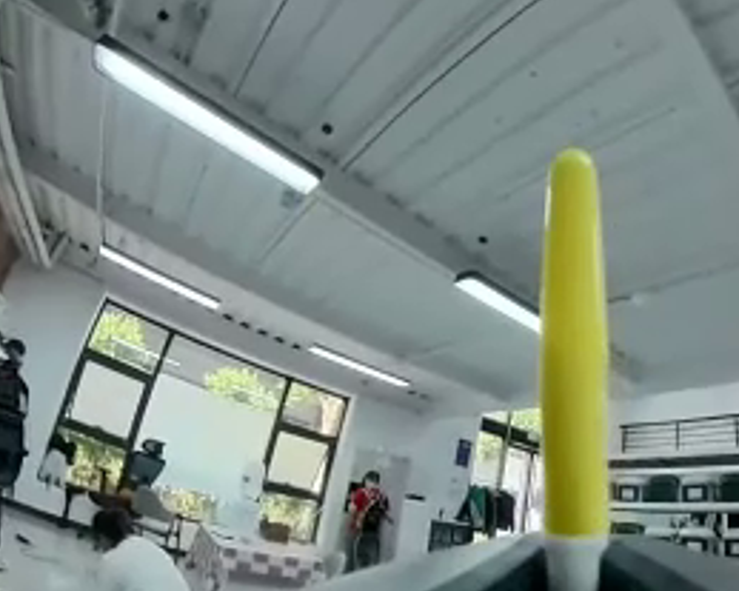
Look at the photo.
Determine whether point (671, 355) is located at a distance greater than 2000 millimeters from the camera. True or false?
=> true
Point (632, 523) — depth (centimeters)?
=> ~273.9 centimeters
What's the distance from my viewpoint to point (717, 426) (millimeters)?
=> ~4555 millimeters
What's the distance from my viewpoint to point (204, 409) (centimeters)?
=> ~538.1 centimeters
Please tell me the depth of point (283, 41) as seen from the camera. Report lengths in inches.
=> ~77.7 inches
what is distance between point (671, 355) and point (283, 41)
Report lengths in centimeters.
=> ~378.7 centimeters
